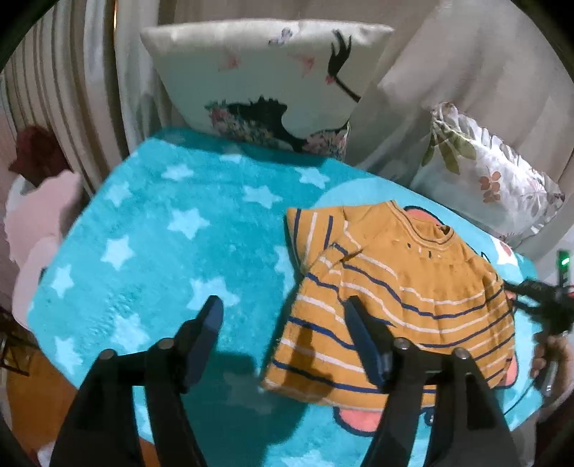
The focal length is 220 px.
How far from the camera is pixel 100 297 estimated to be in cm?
20.1

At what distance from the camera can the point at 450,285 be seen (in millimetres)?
238

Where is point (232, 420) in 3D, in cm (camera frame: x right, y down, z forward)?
(-5.2, 18.0, 16.2)

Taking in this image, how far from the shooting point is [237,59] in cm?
21.2

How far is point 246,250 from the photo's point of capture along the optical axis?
273 millimetres

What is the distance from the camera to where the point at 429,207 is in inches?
15.08

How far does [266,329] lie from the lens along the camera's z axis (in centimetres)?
22.4

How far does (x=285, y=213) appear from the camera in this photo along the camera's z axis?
1.032 ft

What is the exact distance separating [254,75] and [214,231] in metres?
0.222

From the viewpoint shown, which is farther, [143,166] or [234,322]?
[143,166]

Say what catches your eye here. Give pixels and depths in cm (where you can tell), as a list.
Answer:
- turquoise star blanket (161, 251): 25.3 cm
- floral pillow (491, 175)

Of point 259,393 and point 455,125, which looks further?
point 455,125

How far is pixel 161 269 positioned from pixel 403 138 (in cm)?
47.2

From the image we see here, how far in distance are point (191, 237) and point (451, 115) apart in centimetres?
46.5

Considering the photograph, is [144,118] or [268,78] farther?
[144,118]

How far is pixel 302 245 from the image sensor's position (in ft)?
0.878

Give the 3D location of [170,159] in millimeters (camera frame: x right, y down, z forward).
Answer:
(-210, -150, 348)

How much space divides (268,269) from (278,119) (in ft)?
0.752
